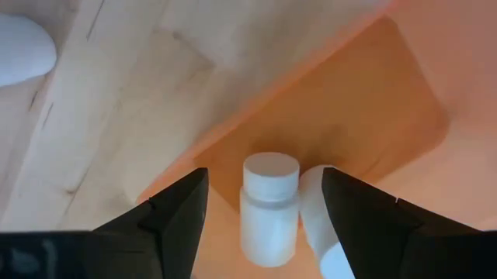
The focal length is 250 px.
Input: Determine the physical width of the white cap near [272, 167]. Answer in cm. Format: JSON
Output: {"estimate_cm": 3.3}
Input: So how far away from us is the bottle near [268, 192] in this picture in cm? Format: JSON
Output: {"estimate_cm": 14.8}
